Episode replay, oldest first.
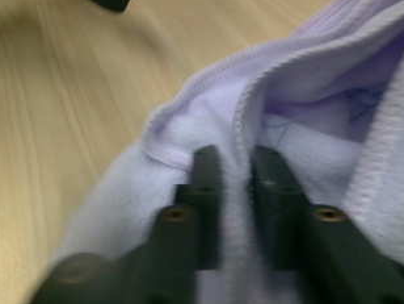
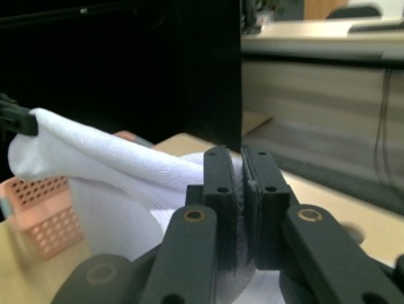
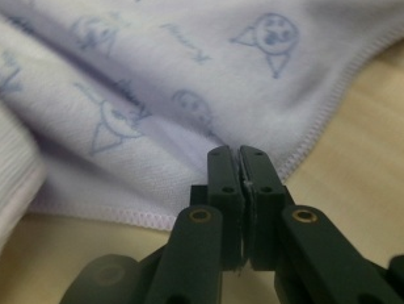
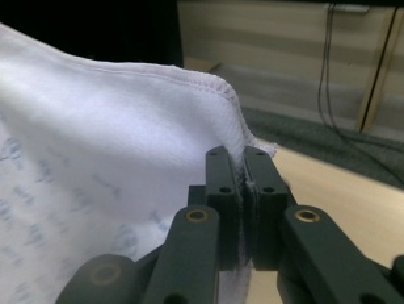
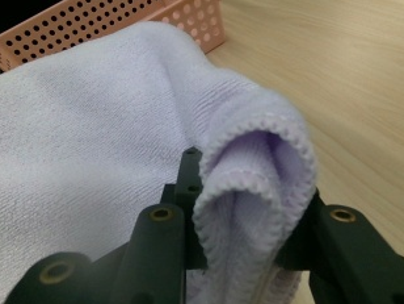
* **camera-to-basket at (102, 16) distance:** 47 cm
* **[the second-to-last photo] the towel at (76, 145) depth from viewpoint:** 18 cm
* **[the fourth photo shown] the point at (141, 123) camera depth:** 17 cm
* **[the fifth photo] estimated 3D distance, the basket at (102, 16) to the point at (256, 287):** 51 cm
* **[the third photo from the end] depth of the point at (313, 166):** 12 cm
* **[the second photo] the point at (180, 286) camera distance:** 5 cm
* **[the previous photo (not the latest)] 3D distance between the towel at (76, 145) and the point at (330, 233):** 16 cm
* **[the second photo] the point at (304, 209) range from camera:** 7 cm
